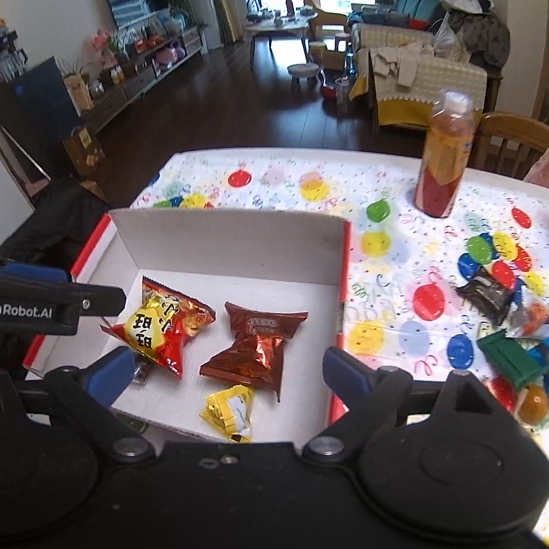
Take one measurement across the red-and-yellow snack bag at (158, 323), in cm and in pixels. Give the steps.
Real size ≈ 7.6 cm
Edge pixels: (140, 352), (178, 292)
Apparent size = √((178 - 140)² + (352 - 292)²) = 71 px
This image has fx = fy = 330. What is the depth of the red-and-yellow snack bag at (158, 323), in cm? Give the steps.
Distance = focal length · real size / apparent size = 330 · 7.6 / 71 = 35.3 cm
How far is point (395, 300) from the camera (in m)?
0.354
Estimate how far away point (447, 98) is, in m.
0.299
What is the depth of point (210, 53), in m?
3.626
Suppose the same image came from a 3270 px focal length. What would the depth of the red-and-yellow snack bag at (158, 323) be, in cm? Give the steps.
Distance = focal length · real size / apparent size = 3270 · 7.6 / 71 = 350.0 cm
